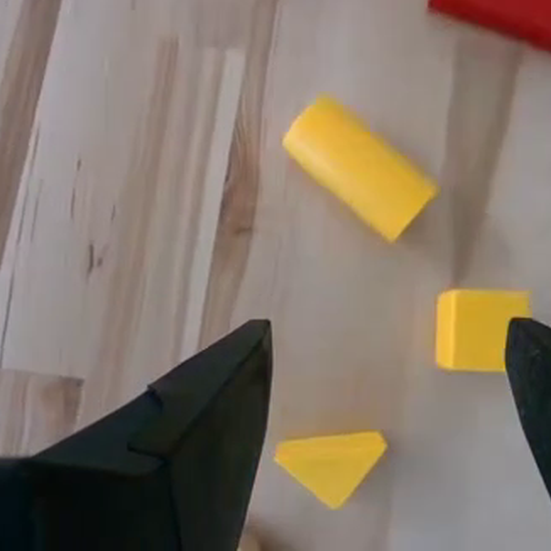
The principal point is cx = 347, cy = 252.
### Please determine the vector pointing from the gripper's fingertips to the red bar, with components in mm along the camera axes (x right, y down, z forward).
(64, -127, 129)

### What would the coordinates of the small yellow wedge be in the camera's reference frame (x right, y down, z forward), in mm?
(-6, 76, 194)

